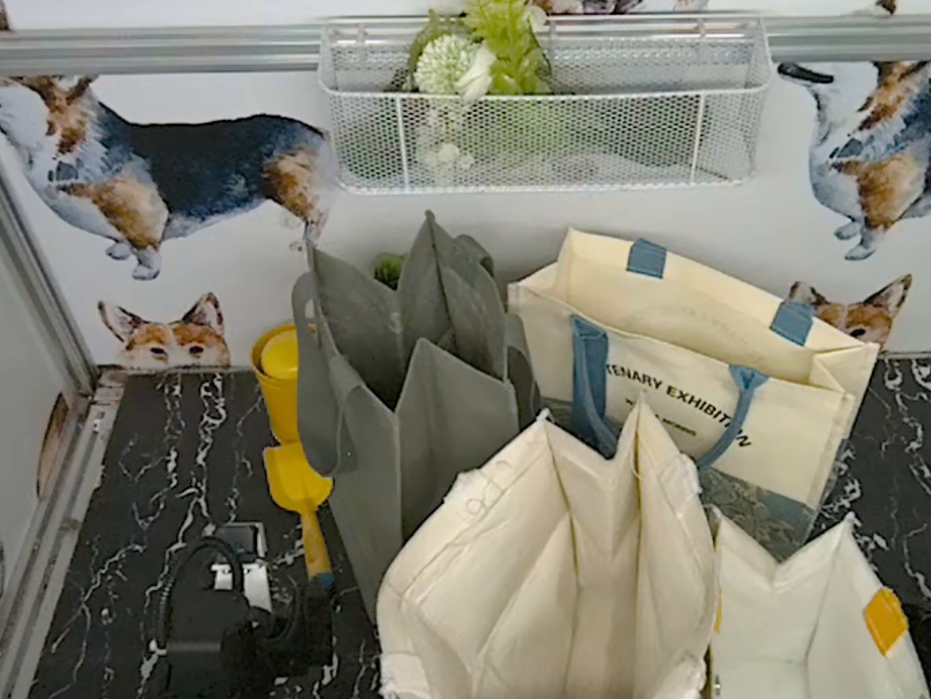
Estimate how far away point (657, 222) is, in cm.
113.3
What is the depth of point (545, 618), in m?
0.931
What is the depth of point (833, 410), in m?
0.895
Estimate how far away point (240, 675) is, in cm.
76.4
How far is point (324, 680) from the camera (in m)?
0.975
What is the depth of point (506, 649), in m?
0.901
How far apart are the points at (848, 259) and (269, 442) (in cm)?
70.9
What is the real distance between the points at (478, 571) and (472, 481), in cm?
8.0
